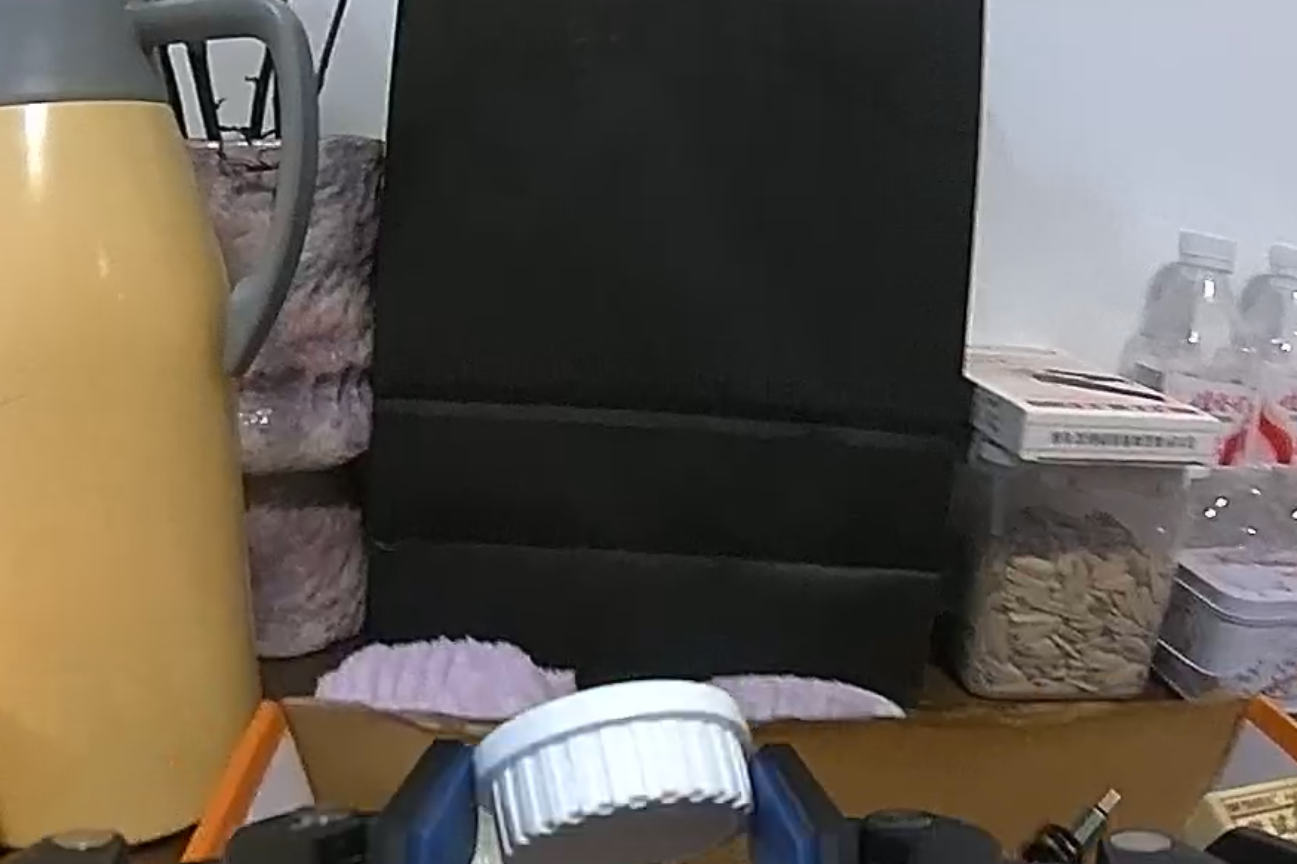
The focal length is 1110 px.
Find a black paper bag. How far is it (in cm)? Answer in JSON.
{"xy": [672, 331], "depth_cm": 45.9}
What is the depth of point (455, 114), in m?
0.44
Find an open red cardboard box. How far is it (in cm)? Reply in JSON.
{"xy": [1102, 746], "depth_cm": 33.1}
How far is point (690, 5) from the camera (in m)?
0.43
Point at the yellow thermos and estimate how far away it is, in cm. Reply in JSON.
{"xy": [64, 449], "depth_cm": 30.9}
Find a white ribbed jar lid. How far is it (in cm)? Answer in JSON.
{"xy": [615, 778], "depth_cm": 13.7}
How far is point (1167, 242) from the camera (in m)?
0.55
